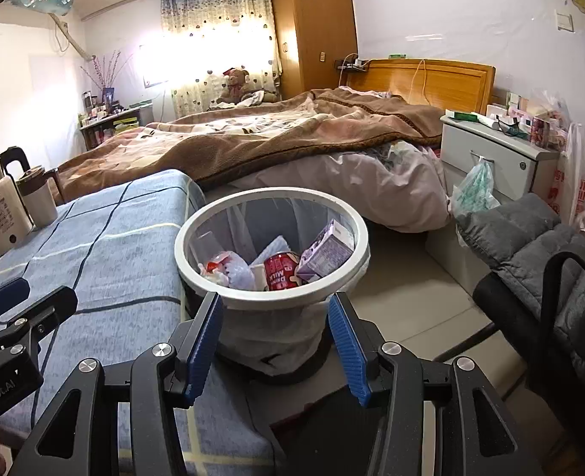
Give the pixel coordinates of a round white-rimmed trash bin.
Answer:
(272, 291)

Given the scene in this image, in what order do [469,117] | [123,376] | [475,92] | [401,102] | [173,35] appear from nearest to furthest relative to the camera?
[123,376] < [469,117] < [475,92] < [401,102] < [173,35]

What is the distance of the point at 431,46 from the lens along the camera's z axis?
106.4cm

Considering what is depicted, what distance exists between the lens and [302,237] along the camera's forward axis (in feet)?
1.397

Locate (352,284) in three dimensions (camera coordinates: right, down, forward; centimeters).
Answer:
(5.9, 4.5, 24.9)

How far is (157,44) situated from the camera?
1.922 metres

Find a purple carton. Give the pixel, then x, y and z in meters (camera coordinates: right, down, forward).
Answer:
(327, 252), at (0.040, 0.017, 0.296)

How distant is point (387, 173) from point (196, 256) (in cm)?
66.6

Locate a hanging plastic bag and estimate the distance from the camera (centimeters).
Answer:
(476, 191), 63.2 centimeters

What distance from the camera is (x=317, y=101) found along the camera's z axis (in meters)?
1.687

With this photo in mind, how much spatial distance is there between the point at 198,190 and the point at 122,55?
2708 millimetres

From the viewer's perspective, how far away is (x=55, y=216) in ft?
1.393

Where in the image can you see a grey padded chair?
(552, 263)

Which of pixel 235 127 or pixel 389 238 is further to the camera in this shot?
pixel 235 127

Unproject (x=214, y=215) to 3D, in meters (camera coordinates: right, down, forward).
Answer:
(-0.117, -0.034, 0.381)

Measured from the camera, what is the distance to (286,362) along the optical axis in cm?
26.4

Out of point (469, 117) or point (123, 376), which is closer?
point (123, 376)

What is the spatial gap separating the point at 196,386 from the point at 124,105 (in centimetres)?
314.1

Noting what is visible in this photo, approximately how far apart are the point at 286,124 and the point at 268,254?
939 mm

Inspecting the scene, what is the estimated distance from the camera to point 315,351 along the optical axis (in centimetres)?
26.6

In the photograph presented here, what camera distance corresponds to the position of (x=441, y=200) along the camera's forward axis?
2.541 ft
